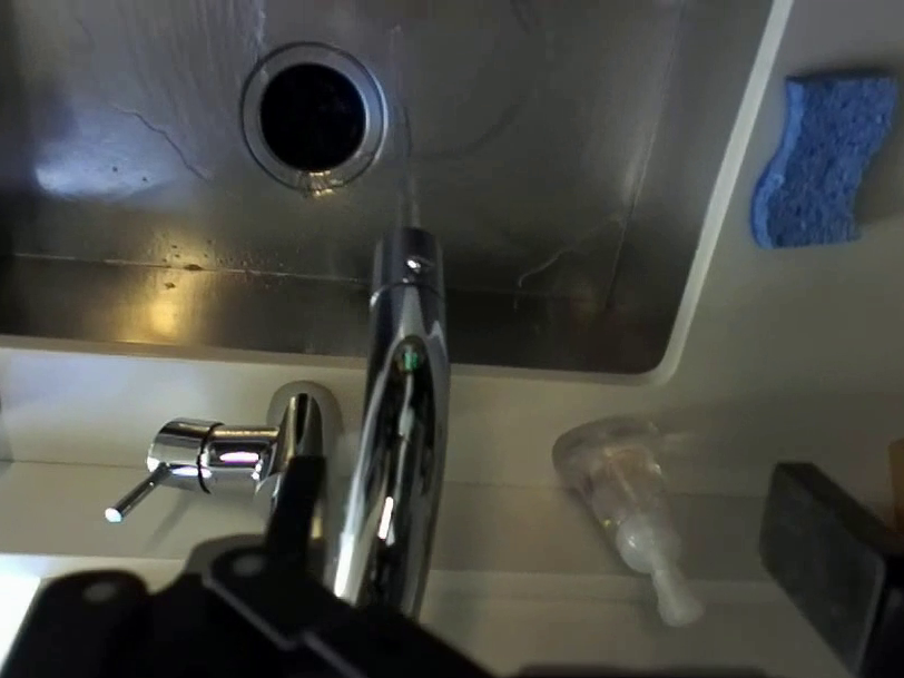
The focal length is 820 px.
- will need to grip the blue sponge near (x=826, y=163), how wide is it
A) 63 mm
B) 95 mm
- A
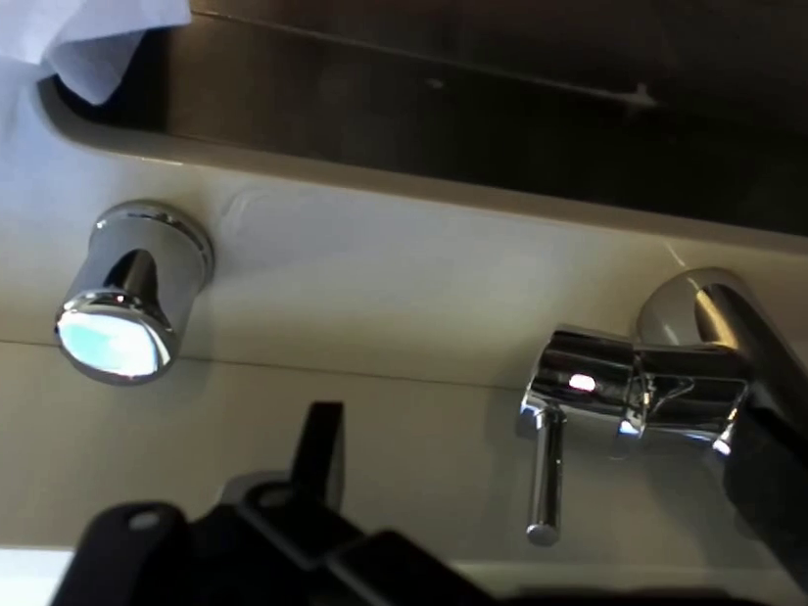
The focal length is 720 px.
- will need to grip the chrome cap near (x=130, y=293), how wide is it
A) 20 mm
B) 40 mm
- B
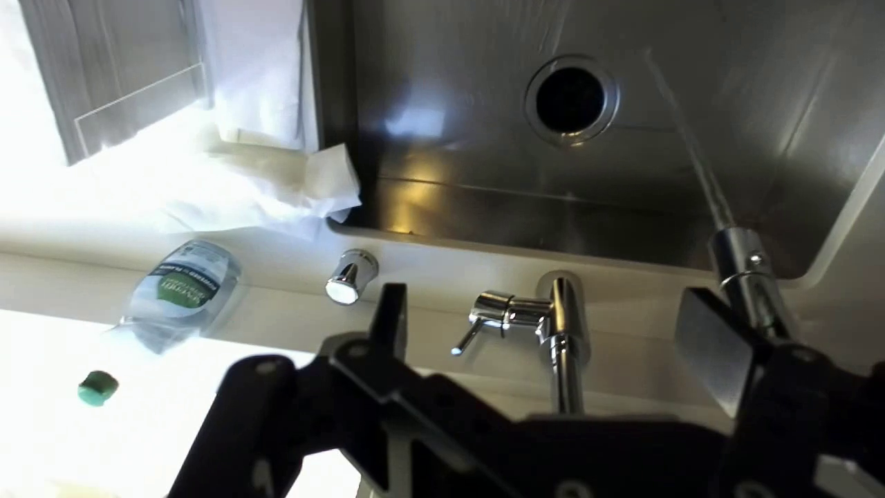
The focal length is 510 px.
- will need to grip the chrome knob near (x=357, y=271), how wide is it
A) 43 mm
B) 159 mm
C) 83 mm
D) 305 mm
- A
